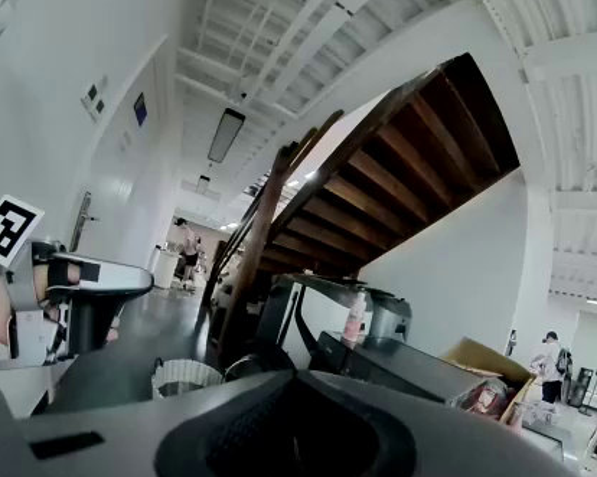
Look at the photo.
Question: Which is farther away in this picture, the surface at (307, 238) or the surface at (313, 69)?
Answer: surface at (307, 238)

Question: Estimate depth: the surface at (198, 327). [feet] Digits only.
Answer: 8.4

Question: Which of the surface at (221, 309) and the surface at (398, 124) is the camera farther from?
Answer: surface at (221, 309)

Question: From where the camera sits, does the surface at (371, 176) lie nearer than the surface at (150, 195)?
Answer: yes

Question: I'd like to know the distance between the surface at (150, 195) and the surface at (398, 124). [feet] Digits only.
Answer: 8.7

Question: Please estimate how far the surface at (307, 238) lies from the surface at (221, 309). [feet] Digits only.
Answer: 4.1

